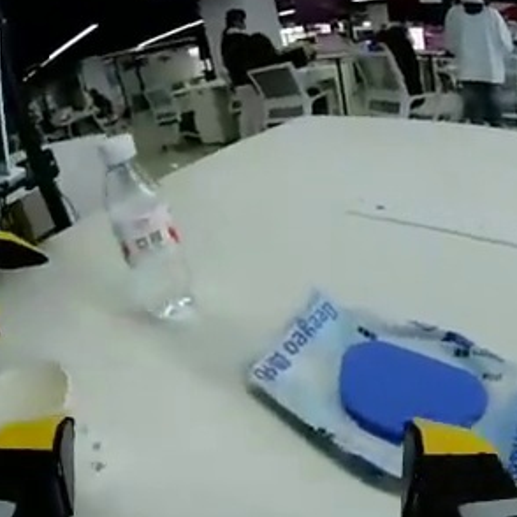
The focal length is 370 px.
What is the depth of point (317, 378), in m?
0.248
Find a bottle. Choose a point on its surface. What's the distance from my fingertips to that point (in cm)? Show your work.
Where the fingertips would meet: pixel (265, 411), depth ≈ 12.8 cm
Bottle: pixel (145, 229), depth ≈ 31.2 cm
Ahead = object depth − fingertip depth = 31.2 − 12.8 = 18.4 cm
Right of the fingertips ≈ -8.8 cm
Down from the fingertips ≈ -8.2 cm
Total distance = √(ahead² + right² + down²) = √(18.4² + (-8.8)² + (-8.2)²) = 22.0 cm
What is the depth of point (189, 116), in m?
4.622
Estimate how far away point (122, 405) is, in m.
0.272
